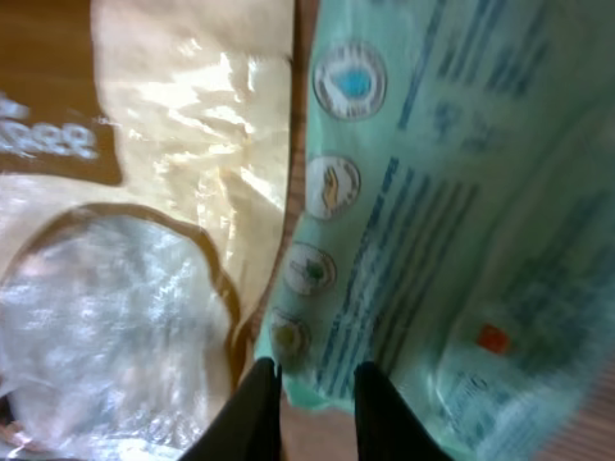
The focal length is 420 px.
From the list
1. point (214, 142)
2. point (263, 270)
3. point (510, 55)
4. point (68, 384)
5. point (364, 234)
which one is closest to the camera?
point (510, 55)

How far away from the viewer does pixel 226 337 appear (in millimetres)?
136

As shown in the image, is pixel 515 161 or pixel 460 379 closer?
pixel 515 161

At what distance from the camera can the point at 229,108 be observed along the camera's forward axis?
3.73 inches

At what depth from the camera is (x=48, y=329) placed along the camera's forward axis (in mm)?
142

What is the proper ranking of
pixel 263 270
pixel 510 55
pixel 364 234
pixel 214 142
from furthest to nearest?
pixel 263 270, pixel 214 142, pixel 364 234, pixel 510 55

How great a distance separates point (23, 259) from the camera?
133mm

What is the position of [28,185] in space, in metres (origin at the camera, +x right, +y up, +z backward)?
(-0.079, 0.013, -0.122)

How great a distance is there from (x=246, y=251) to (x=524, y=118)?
0.08 metres

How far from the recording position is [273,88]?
93 millimetres

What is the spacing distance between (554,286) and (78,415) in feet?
0.54

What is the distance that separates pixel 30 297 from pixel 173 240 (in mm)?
55

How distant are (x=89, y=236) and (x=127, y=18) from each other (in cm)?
6.8

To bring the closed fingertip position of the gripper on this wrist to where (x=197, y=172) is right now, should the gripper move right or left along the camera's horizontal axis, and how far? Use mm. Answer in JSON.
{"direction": "left", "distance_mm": 33}

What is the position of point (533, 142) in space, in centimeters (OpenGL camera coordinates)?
(3.6, 1.4, -6.4)

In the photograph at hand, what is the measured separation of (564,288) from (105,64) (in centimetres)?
10.7

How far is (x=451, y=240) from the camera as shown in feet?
0.25

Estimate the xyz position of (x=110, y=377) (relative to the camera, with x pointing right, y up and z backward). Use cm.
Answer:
(-6.9, -5.2, -15.0)

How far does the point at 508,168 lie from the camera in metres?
0.07

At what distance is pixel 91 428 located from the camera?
0.16m

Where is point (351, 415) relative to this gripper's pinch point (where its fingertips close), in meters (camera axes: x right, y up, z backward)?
(0.012, -0.034, -0.057)

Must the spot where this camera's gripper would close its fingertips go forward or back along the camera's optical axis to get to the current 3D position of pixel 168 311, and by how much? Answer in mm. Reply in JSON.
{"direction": "forward", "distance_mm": 41}

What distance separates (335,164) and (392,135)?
0.01m

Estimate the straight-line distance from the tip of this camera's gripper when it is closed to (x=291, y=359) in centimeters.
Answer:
1.2

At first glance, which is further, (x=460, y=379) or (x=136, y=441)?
(x=136, y=441)

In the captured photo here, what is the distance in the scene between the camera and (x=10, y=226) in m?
0.13

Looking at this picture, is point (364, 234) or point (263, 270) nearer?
point (364, 234)
